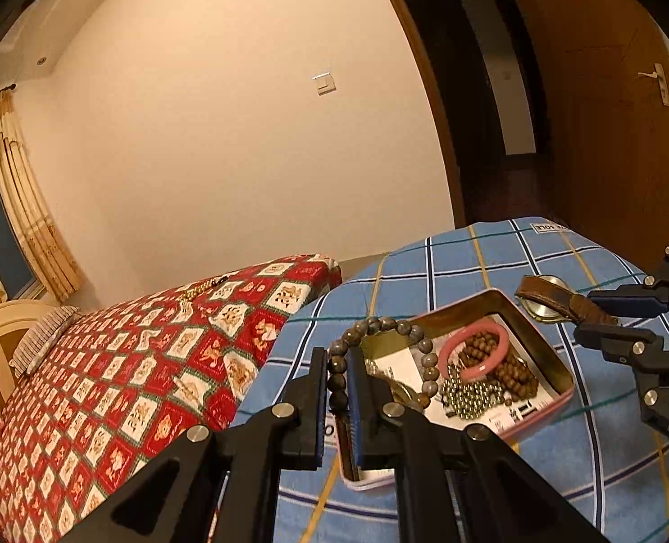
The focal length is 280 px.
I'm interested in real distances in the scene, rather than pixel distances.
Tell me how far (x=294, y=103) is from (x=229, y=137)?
38.6 cm

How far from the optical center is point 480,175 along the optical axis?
2.534 m

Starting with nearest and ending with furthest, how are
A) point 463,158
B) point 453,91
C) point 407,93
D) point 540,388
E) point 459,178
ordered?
point 540,388, point 407,93, point 459,178, point 453,91, point 463,158

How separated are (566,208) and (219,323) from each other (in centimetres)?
222.9

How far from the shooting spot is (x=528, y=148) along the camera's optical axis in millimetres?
2338

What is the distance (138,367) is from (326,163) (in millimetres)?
1169

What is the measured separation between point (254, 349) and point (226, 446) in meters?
0.343

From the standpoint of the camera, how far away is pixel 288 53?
0.999m

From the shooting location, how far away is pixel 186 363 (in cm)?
38.6

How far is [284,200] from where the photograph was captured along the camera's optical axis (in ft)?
4.641

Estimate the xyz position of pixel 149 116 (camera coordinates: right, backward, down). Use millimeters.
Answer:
(-1099, -1190, -947)

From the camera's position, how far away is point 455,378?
8.55 inches

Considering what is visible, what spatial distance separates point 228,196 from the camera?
1435mm

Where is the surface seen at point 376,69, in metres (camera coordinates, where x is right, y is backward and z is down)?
(0.191, -1.001, -0.920)

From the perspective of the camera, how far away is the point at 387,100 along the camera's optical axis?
1.078 metres

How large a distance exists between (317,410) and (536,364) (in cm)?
24.6

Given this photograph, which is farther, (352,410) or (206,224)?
(206,224)

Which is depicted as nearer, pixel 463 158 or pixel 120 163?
pixel 120 163

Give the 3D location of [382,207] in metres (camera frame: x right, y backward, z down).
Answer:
(0.242, -1.370, -0.326)

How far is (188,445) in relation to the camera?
5.6 cm

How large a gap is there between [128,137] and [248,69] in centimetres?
93.1

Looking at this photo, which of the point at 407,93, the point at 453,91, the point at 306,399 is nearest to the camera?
the point at 306,399

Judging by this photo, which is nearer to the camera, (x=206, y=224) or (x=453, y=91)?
(x=206, y=224)
